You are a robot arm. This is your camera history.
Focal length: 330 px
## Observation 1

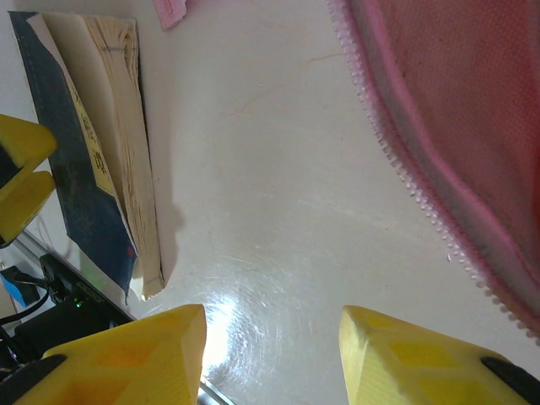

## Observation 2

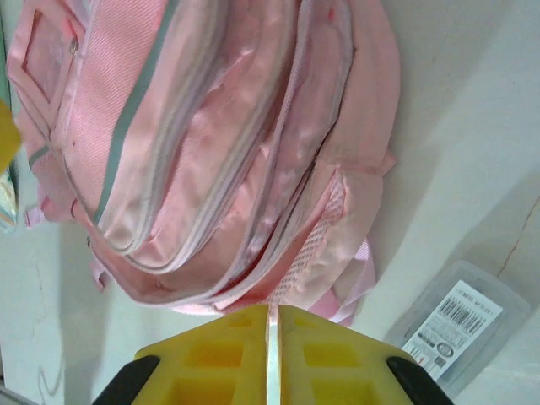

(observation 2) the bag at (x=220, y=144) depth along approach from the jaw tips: 12 centimeters.
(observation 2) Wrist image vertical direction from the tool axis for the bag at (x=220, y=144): Up.
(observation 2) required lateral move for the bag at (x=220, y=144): Left.
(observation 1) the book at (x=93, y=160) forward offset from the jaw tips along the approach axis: 14 centimeters.
